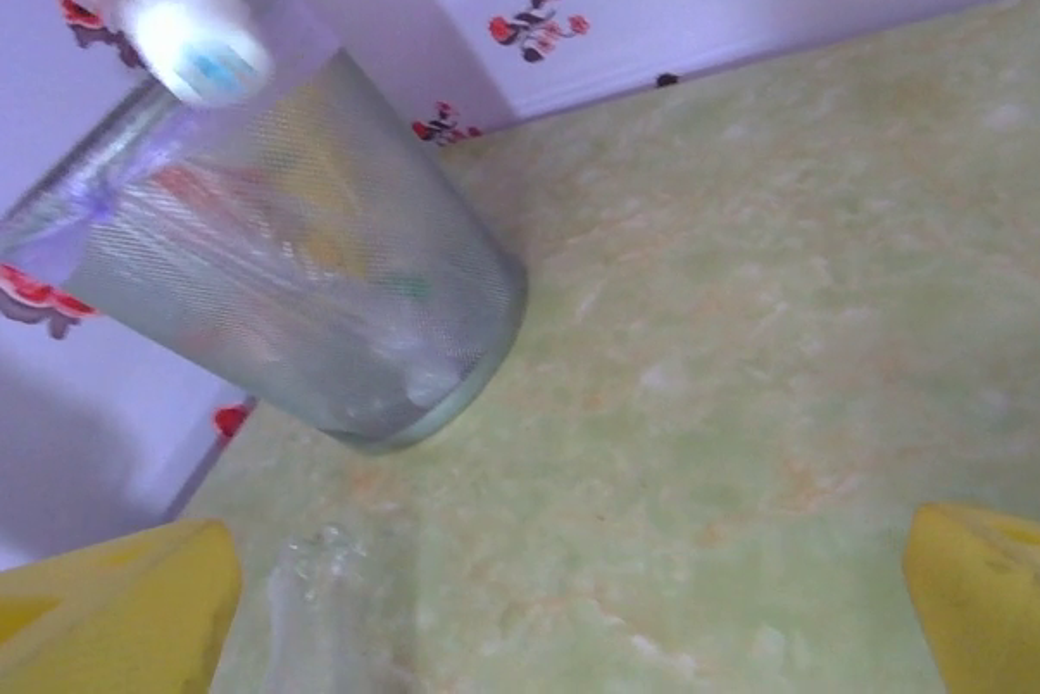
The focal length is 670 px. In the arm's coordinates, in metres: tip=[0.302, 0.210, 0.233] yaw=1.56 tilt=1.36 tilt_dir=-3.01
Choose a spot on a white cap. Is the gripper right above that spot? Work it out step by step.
White cap: pixel (219, 71)
Where the gripper would land: below the image
Error right in the image ≈ -0.165 m
Error up in the image ≈ 0.279 m
Image right, in the arm's axes = (cos(yaw), sin(yaw)) = (cos(1.56), sin(1.56)) = (0.011, 1.000)
Image up, in the arm's axes = (-sin(yaw), cos(yaw)) = (-1.000, 0.011)
Move = error right * image right + error up * image up = -0.165 * (0.011, 1.000) + 0.279 * (-1.000, 0.011) = (-0.281, -0.162) m
Goal = tip + move = (0.302, 0.210) + (-0.281, -0.162) = (0.021, 0.048) m
Distance to move = sqrt((-0.281)^2 + (-0.162)^2) = 0.324 m
Lined up (within 0.02 m)? 0.324 >= 0.02, so no
